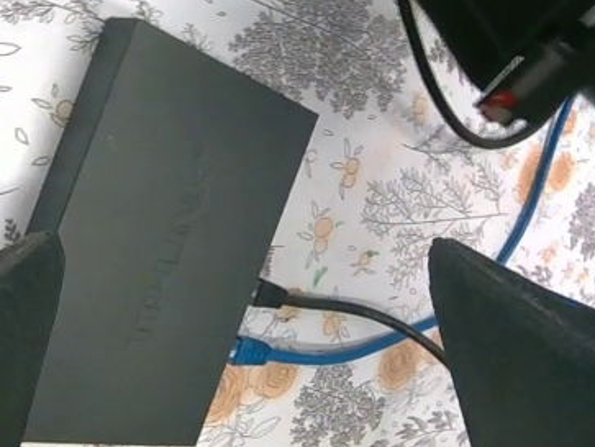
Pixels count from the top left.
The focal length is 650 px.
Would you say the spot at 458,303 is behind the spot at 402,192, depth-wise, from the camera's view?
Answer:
no
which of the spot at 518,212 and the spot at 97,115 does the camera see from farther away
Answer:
The spot at 518,212, I'd say.
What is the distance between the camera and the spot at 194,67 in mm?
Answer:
238 mm.
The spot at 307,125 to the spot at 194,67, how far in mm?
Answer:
Around 65 mm.
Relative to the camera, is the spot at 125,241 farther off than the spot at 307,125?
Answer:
no
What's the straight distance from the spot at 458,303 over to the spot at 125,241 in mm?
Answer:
My estimate is 143 mm.
